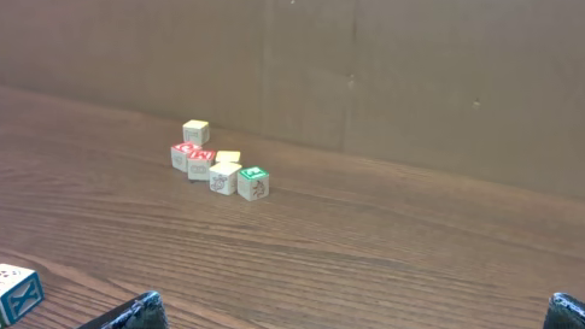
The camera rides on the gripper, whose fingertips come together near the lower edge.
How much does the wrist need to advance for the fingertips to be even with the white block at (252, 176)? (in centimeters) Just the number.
35.8
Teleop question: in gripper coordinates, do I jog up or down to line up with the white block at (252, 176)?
down
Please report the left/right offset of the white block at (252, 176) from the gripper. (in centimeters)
12.4 left
